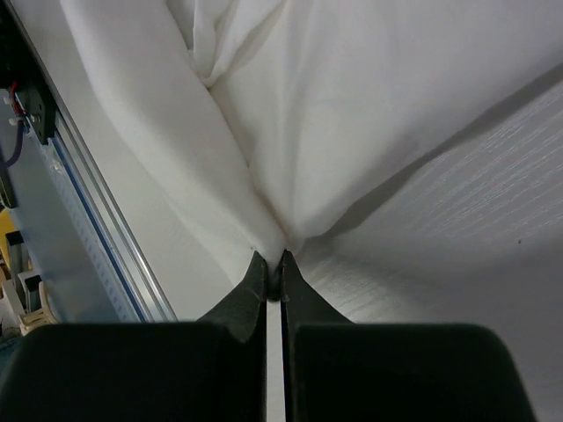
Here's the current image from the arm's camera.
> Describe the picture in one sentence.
A black two-fingered gripper holds a piece of pale fabric above a light-coloured surface, with some equipment visible at the left edge.
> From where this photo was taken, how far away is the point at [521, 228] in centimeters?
9.6
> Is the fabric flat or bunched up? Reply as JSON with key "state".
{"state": "bunched up"}
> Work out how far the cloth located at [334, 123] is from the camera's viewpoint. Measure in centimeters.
12.7
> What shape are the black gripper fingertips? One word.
Triangular
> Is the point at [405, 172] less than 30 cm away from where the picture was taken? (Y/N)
Y
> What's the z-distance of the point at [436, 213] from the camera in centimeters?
11.1
